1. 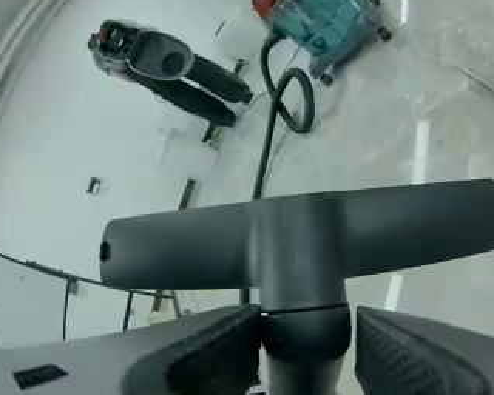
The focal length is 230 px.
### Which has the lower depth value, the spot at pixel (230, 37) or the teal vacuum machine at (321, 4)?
teal vacuum machine at (321, 4)

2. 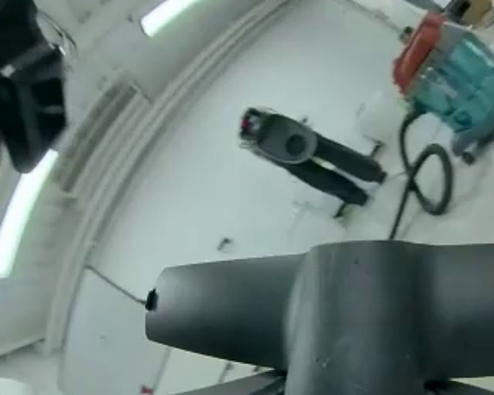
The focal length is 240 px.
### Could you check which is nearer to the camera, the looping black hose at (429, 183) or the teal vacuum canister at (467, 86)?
teal vacuum canister

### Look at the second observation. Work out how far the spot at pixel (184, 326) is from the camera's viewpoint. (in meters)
0.12

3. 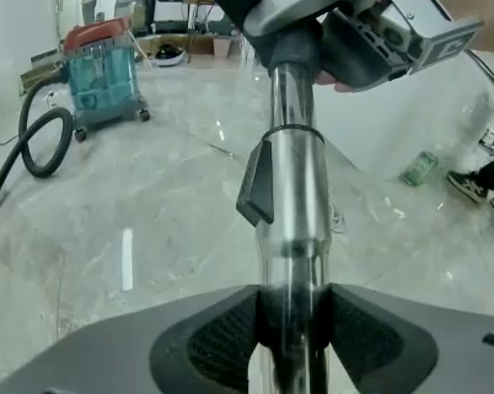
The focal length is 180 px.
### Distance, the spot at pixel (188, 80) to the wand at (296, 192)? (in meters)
1.52

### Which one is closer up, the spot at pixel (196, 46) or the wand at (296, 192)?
wand at (296, 192)

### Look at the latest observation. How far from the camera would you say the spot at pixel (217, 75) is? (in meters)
1.45

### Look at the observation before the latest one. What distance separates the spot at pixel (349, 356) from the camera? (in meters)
0.06

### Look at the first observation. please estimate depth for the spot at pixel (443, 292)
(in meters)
0.29

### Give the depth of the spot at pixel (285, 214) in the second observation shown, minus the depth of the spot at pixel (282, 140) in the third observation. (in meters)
2.82

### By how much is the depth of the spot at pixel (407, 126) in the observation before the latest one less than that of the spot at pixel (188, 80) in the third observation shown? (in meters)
0.44

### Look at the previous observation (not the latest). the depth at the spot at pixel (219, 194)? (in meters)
3.19

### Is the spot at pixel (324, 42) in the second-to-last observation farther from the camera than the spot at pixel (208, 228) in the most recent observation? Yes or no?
Yes.

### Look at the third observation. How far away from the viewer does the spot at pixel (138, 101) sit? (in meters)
0.75

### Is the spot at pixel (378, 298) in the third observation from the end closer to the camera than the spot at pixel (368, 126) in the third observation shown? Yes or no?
Yes.

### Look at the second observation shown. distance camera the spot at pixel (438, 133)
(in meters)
1.07

